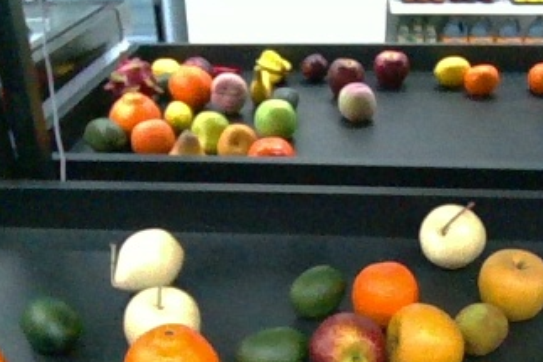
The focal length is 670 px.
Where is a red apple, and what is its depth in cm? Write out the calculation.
Location: (350, 340)
Endpoints: (310, 350), (385, 350)
Span in pixels = 385 - 310 = 75 px
True span ≈ 7.8 cm
Distance = focal length · true span / span in pixels = 670 · 7.8 / 75 = 69.7 cm
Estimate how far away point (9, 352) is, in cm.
76.0
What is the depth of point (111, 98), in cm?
154.4
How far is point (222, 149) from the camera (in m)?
1.241
